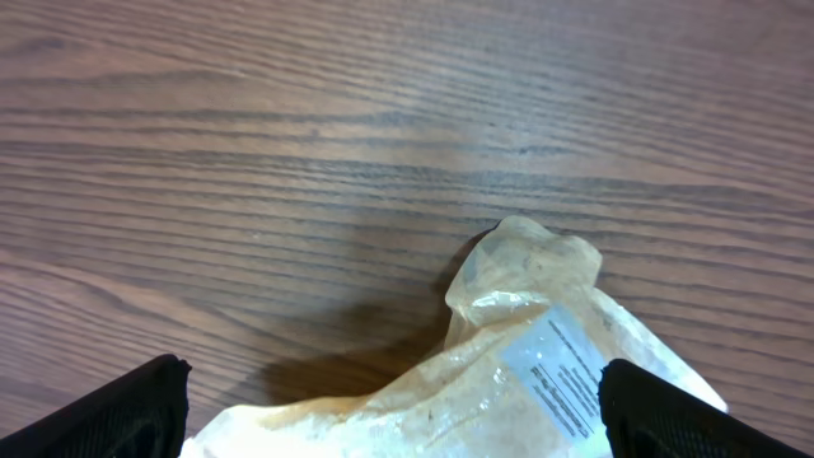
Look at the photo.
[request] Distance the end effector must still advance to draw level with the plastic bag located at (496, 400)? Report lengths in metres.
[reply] roughly 0.041 m
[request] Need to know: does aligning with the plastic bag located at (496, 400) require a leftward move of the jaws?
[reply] no
